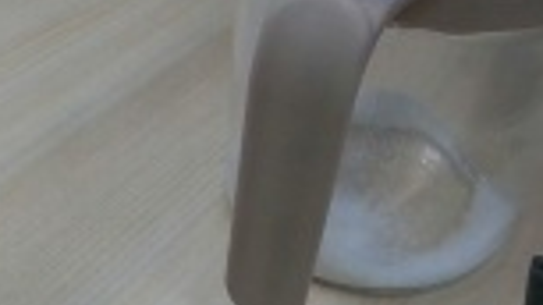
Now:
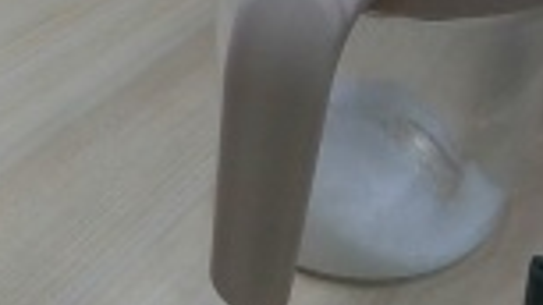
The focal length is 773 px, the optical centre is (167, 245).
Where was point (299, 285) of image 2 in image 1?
[313, 294]
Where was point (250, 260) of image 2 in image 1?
[266, 266]
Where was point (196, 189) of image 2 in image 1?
[208, 196]
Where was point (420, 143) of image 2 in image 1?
[432, 156]
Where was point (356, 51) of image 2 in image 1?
[378, 62]
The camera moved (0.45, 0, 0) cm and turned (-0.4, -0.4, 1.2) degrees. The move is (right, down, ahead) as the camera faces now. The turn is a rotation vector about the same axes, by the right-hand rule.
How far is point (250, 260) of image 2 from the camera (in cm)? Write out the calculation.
In image 1: (266, 266)
Lens distortion: small
Corrected for the turn = (266, 266) rotated by (0.4, 0.4, -1.2) degrees = (272, 258)
Disparity in x = 272 − 250 = 22 px
Pixels from centre = 272 − 167 = 105 px
Depth = (focal length × move right − pixels from centre × move ahead) ÷ disparity = (773 × 0.45 − 105 × 0) ÷ 22 = (347.85 − 0) ÷ 22 = 347.85 ÷ 22 = 15.8 cm
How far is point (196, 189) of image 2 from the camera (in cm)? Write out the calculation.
In image 1: (208, 196)
Lens distortion: small
Corrected for the turn = (208, 196) rotated by (0.4, 0.4, -1.2) degrees = (212, 190)
Disparity in x = 212 − 196 = 16 px
Pixels from centre = 212 − 167 = 45 px
Depth = (focal length × move right − pixels from centre × move ahead) ÷ disparity = (773 × 0.45 − 45 × 0) ÷ 16 = (347.85 − 0) ÷ 16 = 347.85 ÷ 16 = 21.7 cm
